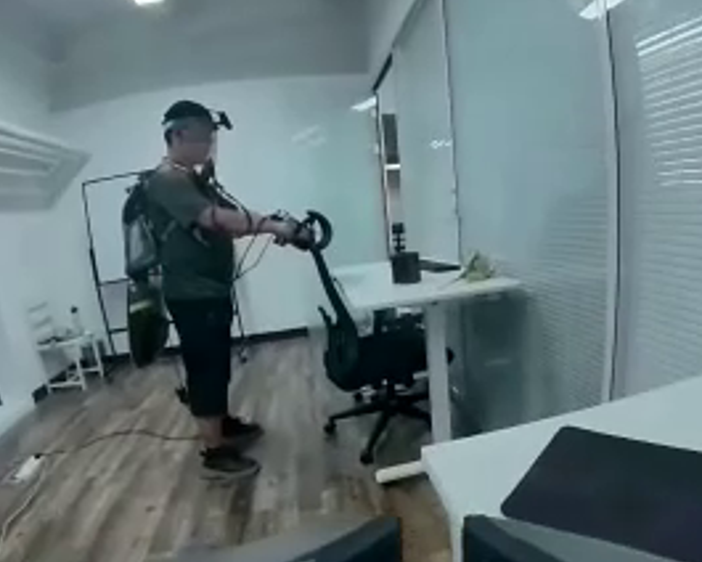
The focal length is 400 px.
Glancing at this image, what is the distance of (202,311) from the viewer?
1848 mm

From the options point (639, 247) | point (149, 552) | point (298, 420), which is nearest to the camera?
point (639, 247)

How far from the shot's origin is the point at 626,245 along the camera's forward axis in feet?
2.80

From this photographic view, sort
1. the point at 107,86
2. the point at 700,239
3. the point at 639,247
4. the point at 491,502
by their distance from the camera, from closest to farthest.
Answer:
the point at 491,502 → the point at 700,239 → the point at 639,247 → the point at 107,86

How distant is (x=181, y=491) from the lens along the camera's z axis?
5.795 ft

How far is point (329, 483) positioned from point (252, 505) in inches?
13.89

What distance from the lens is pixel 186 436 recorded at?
234.2 centimetres

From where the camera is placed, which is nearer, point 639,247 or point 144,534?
point 639,247

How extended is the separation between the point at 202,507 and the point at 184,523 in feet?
0.37

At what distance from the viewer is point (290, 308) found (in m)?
4.13

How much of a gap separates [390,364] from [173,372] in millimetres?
2490

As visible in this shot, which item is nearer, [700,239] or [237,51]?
[700,239]

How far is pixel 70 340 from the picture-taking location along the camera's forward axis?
3.50 meters

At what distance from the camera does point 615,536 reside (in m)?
0.29

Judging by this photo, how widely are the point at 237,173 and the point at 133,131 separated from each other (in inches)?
45.38

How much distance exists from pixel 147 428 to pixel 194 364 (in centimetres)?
99.7

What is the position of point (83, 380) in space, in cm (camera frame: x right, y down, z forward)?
(-249.3, 84.7, 344.0)

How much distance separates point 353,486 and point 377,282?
921 millimetres

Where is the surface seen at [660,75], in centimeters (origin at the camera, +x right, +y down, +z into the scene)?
(65.5, -48.1, 67.8)

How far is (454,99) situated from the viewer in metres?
1.90

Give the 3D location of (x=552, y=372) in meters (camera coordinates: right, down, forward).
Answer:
(0.687, 0.313, 1.238)

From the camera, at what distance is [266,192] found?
398.9 centimetres

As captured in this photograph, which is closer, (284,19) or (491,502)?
(491,502)
